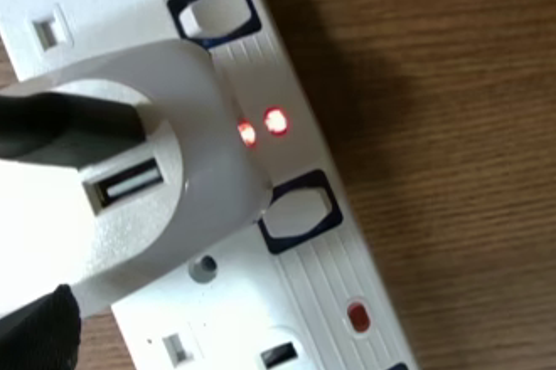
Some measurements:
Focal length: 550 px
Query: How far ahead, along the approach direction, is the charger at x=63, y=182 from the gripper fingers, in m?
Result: 0.017 m
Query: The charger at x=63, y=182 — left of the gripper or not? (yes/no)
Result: yes
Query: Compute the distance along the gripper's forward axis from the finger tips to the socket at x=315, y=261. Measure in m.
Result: 0.039 m
